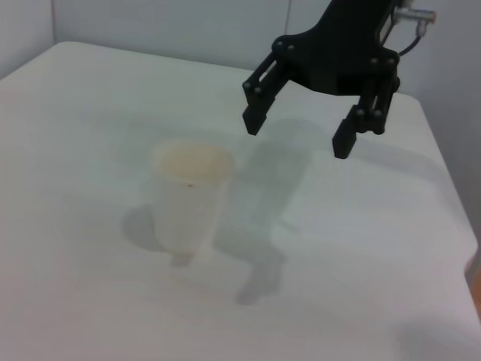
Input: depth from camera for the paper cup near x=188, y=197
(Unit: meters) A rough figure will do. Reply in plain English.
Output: From the viewpoint of this photo, the paper cup near x=188, y=197 is 0.43 meters away.
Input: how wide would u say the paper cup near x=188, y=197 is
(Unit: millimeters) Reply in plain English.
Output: To fit around the paper cup near x=188, y=197, the fingers should spread 58 millimeters.
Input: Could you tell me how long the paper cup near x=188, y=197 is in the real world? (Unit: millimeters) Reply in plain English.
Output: The span of the paper cup near x=188, y=197 along its longest direction is 98 millimeters.
